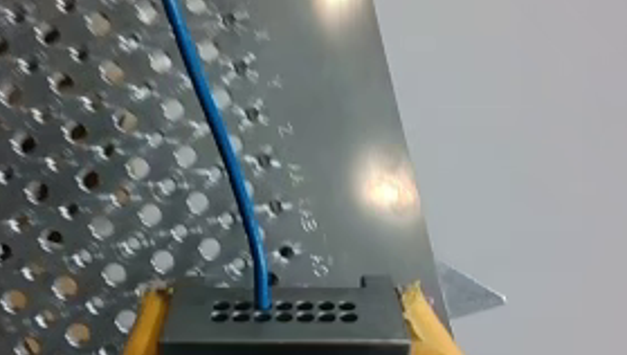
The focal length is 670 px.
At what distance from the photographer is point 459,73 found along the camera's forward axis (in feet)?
1.026

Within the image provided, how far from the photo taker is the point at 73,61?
0.266 meters

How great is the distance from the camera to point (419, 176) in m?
0.312

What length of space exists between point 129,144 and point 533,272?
0.637 ft

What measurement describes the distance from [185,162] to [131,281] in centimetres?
5.3

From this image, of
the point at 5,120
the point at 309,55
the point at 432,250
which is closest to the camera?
the point at 5,120

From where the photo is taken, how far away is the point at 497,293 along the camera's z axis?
320 millimetres

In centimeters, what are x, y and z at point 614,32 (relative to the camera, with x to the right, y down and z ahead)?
(13.8, -6.6, 32.8)

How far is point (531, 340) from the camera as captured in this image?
325 millimetres

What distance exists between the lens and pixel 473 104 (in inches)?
12.39

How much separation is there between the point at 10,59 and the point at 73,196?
0.192 feet

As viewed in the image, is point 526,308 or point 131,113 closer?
point 131,113

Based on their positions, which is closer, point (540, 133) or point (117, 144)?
point (117, 144)

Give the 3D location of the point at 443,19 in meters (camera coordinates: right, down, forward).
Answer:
(0.058, -0.070, 0.310)

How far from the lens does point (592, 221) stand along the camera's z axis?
32.8 cm

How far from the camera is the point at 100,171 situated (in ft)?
0.876

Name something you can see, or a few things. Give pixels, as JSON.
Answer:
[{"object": "blue cable", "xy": [261, 279]}]

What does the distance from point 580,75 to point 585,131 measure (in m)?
0.026
